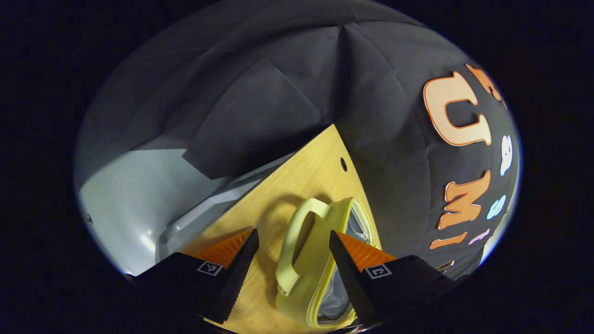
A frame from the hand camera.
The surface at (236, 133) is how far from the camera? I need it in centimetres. It's 64.1cm away.
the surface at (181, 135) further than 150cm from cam Nope.
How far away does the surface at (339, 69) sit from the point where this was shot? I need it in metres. 0.415m or so.
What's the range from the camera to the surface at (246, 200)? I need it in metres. It's about 0.156m away.
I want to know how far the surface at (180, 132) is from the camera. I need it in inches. Its depth is about 23.2in.
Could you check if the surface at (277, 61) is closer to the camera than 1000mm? Yep.
